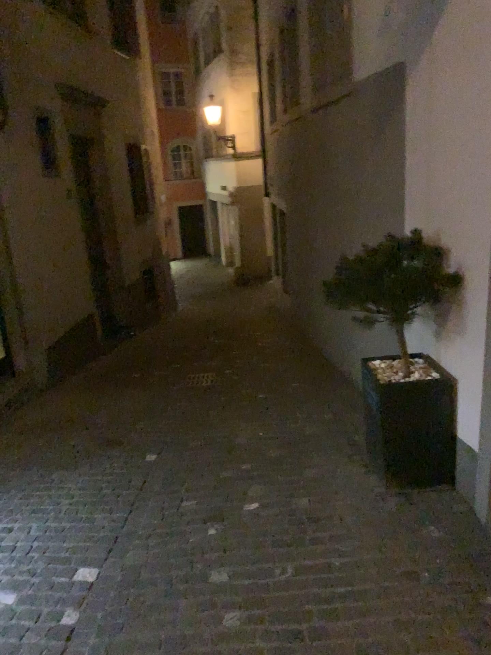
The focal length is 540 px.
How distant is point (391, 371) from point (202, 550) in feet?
4.77

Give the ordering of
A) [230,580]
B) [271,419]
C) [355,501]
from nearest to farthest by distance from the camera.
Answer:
[230,580], [355,501], [271,419]

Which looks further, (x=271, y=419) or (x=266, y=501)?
(x=271, y=419)

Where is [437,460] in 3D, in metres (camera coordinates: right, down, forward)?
(1.15, 0.83, 3.23)

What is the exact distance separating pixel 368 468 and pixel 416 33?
8.81 feet

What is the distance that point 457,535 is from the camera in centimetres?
273

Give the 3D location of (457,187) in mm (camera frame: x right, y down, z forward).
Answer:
(1106, -691, 2820)

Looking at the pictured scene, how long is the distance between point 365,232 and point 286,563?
275cm

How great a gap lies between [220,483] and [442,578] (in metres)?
1.55

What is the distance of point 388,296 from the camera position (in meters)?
2.90

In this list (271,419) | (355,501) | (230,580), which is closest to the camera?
(230,580)

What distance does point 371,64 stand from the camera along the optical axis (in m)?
4.05

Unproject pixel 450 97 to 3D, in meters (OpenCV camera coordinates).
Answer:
(1.06, -1.15, 2.81)

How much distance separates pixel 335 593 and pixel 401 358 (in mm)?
1425

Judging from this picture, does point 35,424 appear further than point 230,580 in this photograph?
Yes

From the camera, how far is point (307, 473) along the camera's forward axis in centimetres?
360

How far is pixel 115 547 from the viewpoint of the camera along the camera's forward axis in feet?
9.50

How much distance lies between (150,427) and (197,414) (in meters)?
0.47

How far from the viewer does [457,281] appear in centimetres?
296

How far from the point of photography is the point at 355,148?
15.0 feet

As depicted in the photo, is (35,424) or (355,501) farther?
(35,424)

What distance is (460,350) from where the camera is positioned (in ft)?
9.91

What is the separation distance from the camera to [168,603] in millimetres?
2430
